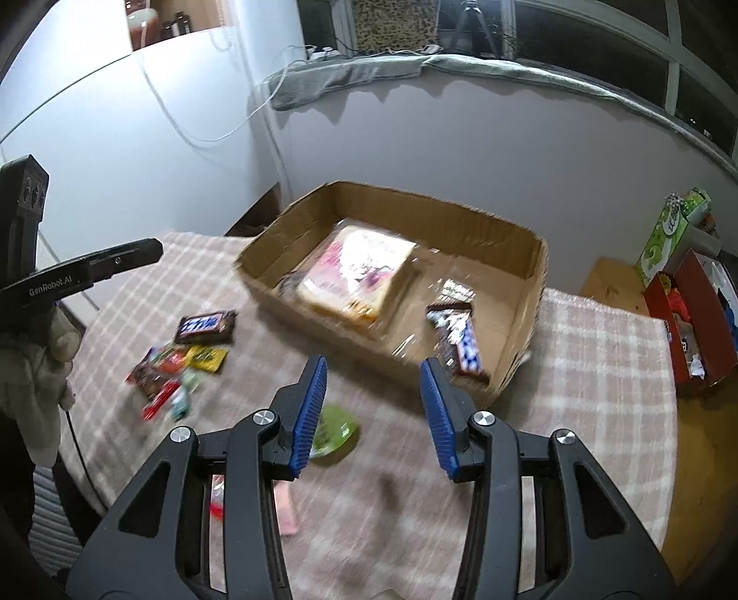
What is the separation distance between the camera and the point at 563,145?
0.447m

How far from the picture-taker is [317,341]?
0.843ft

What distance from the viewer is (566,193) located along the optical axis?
1.714ft

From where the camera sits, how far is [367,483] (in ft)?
0.562

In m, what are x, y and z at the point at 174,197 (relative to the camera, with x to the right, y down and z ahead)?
(-0.414, -0.201, 0.477)

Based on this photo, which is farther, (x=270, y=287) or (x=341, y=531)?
(x=270, y=287)

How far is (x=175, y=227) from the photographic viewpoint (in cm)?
49.8

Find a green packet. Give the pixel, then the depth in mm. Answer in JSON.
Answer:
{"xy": [335, 429], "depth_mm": 187}

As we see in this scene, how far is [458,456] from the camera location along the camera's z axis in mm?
65

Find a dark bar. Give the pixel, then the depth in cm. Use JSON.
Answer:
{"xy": [459, 339], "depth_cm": 20.7}

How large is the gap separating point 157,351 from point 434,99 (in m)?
0.650

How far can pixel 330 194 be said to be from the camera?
1.095ft

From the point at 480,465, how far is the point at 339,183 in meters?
0.325

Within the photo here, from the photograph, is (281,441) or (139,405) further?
(139,405)

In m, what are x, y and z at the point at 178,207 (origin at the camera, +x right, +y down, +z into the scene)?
(-0.412, -0.181, 0.493)

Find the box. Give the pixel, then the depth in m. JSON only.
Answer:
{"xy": [531, 259], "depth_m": 0.247}

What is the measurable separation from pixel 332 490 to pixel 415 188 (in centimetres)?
66.0

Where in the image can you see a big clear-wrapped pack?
(358, 275)

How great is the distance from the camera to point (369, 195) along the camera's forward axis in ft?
1.040

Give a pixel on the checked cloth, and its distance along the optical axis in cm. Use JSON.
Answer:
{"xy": [600, 346], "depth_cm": 20.6}

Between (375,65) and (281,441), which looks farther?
(375,65)

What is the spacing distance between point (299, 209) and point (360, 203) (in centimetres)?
7.3
